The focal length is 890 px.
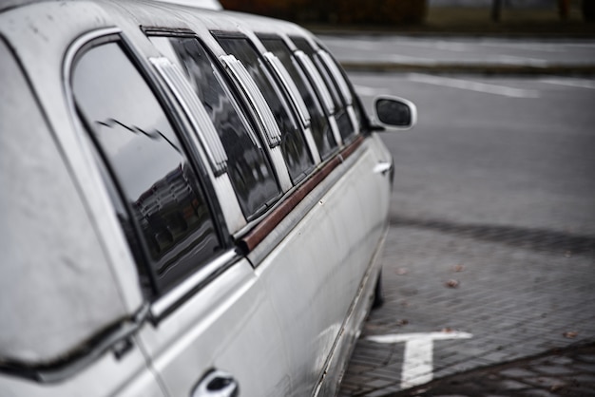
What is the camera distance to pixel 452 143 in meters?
13.4

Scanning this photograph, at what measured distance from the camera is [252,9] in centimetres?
3522

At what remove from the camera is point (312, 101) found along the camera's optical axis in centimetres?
447

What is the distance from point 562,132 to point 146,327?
13408 mm

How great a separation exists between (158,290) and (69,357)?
1.27 ft

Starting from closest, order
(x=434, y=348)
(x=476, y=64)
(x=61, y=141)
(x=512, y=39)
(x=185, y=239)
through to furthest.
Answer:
1. (x=61, y=141)
2. (x=185, y=239)
3. (x=434, y=348)
4. (x=476, y=64)
5. (x=512, y=39)

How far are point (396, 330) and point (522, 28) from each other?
28.6 meters

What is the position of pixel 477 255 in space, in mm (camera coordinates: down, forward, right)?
(488, 7676, 1554)

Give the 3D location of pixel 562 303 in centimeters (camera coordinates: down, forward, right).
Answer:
(75, 637, 190)

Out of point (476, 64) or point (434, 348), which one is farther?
point (476, 64)

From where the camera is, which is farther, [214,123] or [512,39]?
[512,39]

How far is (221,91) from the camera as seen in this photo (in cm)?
288

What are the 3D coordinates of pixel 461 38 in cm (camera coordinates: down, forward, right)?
(-549, 3050, 562)

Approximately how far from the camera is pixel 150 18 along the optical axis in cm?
252

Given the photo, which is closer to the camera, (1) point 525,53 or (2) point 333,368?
(2) point 333,368

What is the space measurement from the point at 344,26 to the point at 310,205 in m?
31.5

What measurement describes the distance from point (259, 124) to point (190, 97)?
0.66 meters

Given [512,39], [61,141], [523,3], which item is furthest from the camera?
[523,3]

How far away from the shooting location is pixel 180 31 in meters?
2.74

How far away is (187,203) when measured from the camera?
2.25 meters

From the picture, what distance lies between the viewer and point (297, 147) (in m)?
3.71

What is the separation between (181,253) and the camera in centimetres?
214

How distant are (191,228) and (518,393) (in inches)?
123
